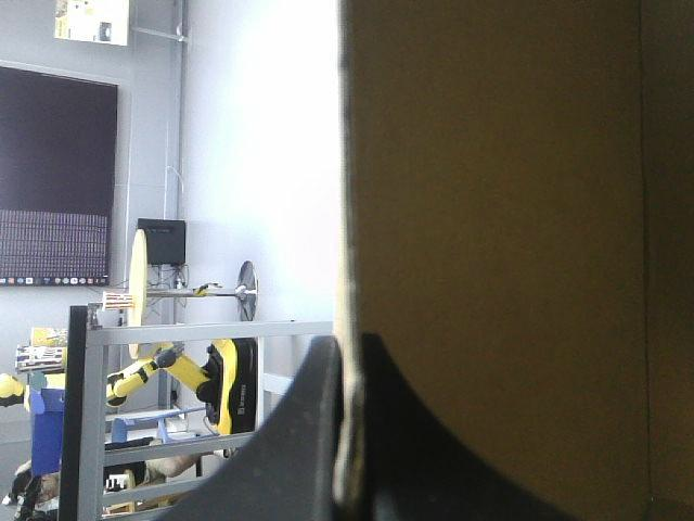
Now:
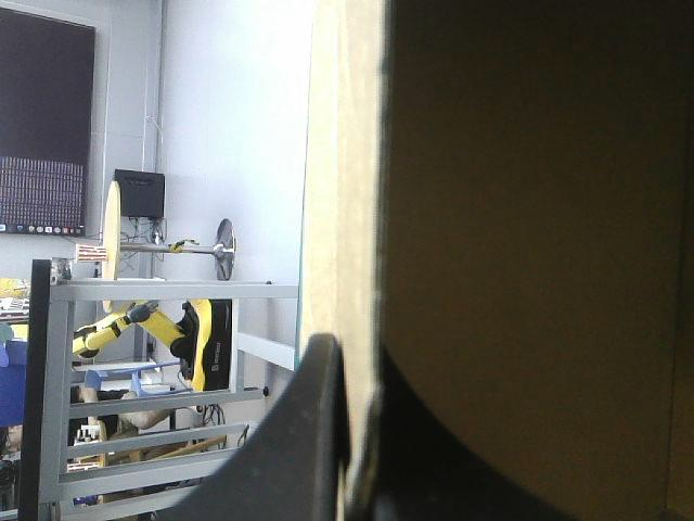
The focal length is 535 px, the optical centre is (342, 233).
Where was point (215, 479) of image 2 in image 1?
on the gripper
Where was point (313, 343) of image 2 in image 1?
on the gripper
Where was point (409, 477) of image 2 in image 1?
on the gripper
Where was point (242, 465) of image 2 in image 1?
on the gripper
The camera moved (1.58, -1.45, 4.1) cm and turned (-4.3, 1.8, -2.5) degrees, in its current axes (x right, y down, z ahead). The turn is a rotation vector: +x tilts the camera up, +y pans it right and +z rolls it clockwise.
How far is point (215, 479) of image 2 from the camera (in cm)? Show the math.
In image 1: it moves with the camera, so can't triangulate
Depth by eye ≈ 6.8 cm
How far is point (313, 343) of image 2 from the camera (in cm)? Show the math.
In image 1: it moves with the camera, so can't triangulate
Depth by eye ≈ 11.1 cm
